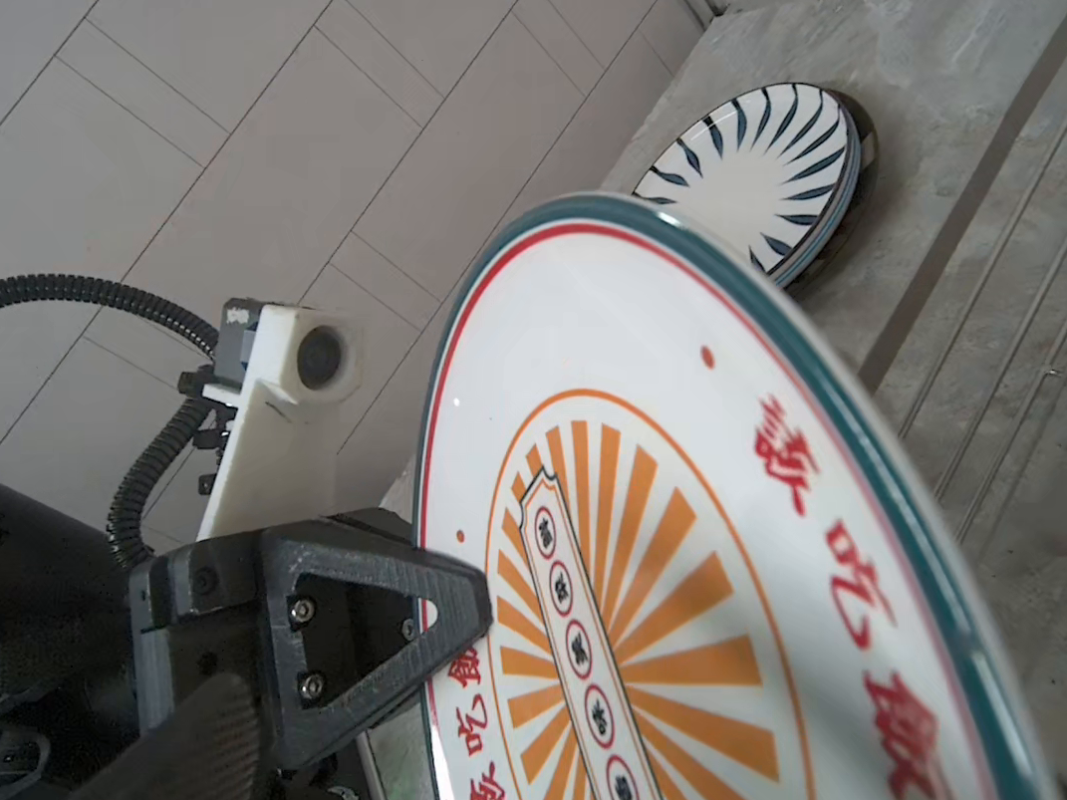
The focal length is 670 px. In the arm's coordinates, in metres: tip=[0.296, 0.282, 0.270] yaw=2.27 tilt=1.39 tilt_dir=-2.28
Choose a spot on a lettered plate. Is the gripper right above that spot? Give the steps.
Lettered plate: at (730, 699)
Spot straight below the gripper: (690, 788)
Gap right in the picture ≈ 0.016 m
Gap up in the picture ≈ 0.006 m
Picture right, in the arm's axes = (cos(yaw), sin(yaw)) = (cos(2.27), sin(2.27)) = (-0.644, 0.765)
Picture up, in the arm's axes = (-sin(yaw), cos(yaw)) = (-0.765, -0.644)
Move = gap right × picture right + gap up × picture up = 0.016 × (-0.644, 0.765) + 0.006 × (-0.765, -0.644) = (-0.015, 0.008) m
Goal = tip + move = (0.296, 0.282) + (-0.015, 0.008) = (0.281, 0.290) m
Length of the move = √((-0.015)² + 0.008²) = 0.017 m
Lined up (within 0.02 m)? 0.017 < 0.02, so yes
